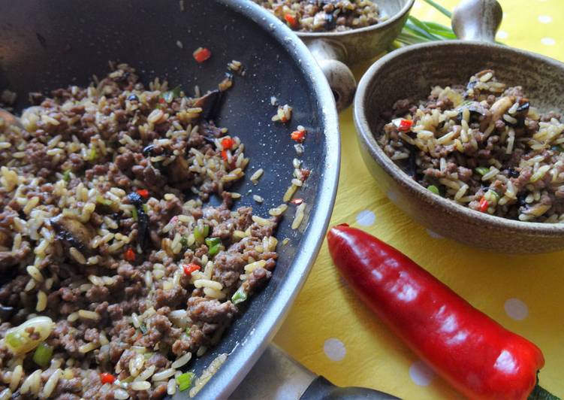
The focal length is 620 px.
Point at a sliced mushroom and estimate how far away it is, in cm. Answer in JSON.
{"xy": [73, 232], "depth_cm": 28.8}
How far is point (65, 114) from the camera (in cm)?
34.1
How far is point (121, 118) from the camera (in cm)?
33.9
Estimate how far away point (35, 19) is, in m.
0.354
